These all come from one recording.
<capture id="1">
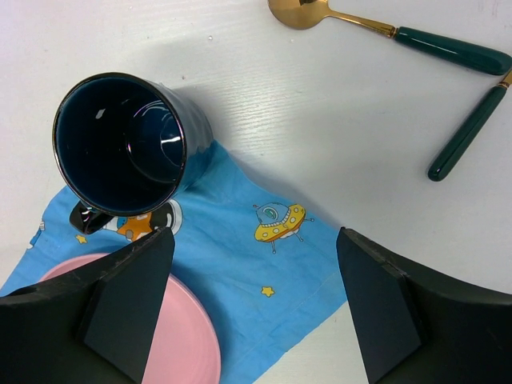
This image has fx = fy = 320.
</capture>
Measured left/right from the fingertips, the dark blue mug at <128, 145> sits 10.9 centimeters to the left.
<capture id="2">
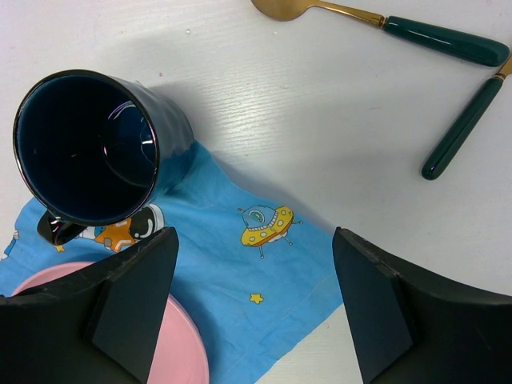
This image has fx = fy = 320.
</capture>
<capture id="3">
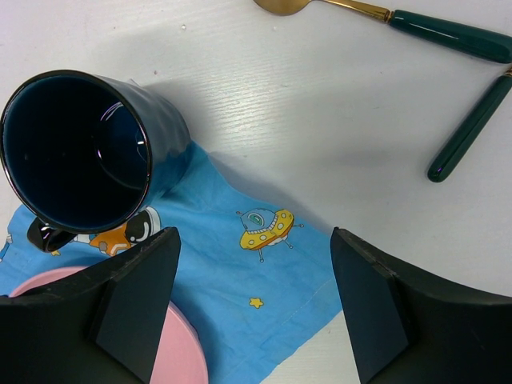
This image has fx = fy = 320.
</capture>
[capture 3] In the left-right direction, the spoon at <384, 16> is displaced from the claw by 8.8 centimeters to the right.
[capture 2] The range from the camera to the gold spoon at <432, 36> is 21.6 centimeters.
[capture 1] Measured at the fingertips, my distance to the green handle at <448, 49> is 20.7 centimeters.
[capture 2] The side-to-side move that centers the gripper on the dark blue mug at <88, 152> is 12.6 centimeters to the left.
